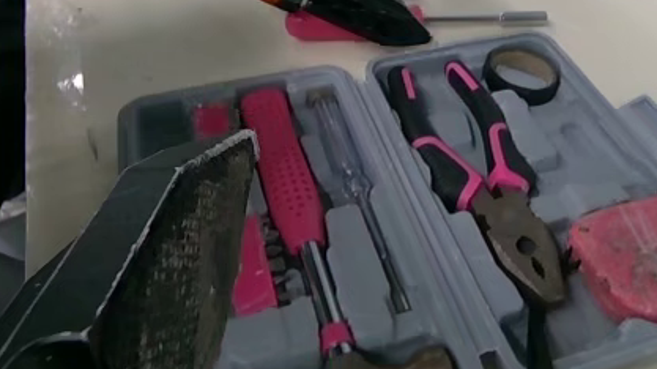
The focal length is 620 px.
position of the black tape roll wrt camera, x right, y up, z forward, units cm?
[6.3, 3.5, 35.7]
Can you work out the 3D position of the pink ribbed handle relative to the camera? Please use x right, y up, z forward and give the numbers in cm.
[-5.3, -2.9, 27.6]
